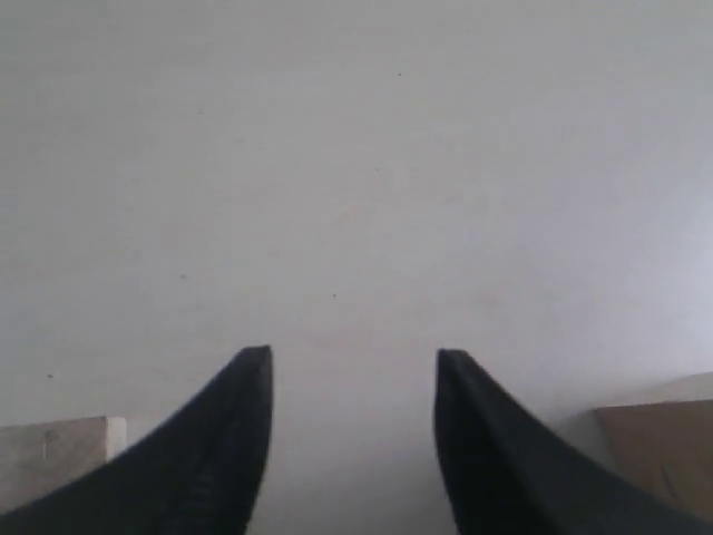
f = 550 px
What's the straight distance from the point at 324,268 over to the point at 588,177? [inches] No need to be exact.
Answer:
Straight line: 7 inches.
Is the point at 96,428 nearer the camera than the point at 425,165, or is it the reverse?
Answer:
The point at 96,428 is closest.
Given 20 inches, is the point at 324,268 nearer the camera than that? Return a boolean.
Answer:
True
